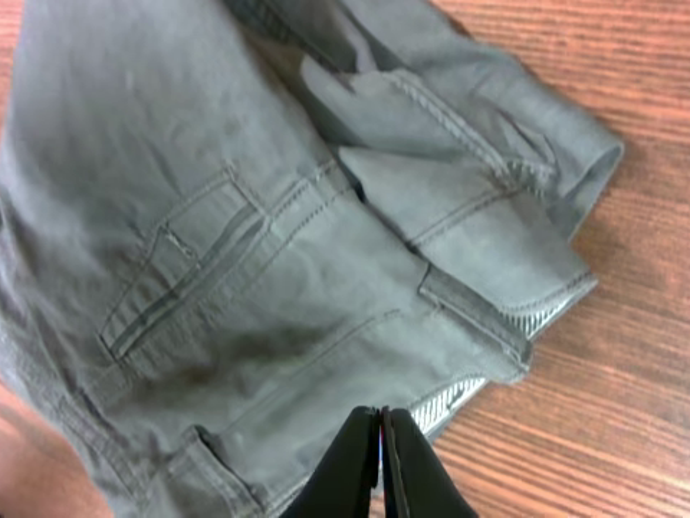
(1) Report the depth value at the surface at (176, 255).
A) 333 millimetres
B) 219 millimetres
Solution: B) 219 millimetres
(2) Quick one: depth of the surface at (581, 265)?
A) 156 millimetres
B) 84 millimetres
Solution: A) 156 millimetres
(3) Determine whether the surface at (659, 406) is located at a distance greater than 240 millimetres from the camera.
A) Yes
B) No
Solution: B) No
(4) distance from camera to the surface at (400, 202)?
A) 91 millimetres
B) 176 millimetres
C) 339 millimetres
Solution: B) 176 millimetres
(5) How far would I have to move to get from the surface at (659, 406) to the surface at (581, 265) in a straight line?
A) 61 millimetres
B) 234 millimetres
C) 31 millimetres
D) 119 millimetres
Solution: A) 61 millimetres
(6) distance camera the surface at (329, 246)
A) 185 millimetres
B) 89 millimetres
C) 43 millimetres
Solution: A) 185 millimetres
(7) Find the distance between the surface at (281, 363) and the camera.
A) 92 millimetres
B) 198 millimetres
Solution: B) 198 millimetres
(8) What is the direct line distance between the surface at (329, 246) and the surface at (400, 202)?
A) 53 millimetres
B) 20 millimetres
C) 33 millimetres
D) 12 millimetres
Solution: C) 33 millimetres
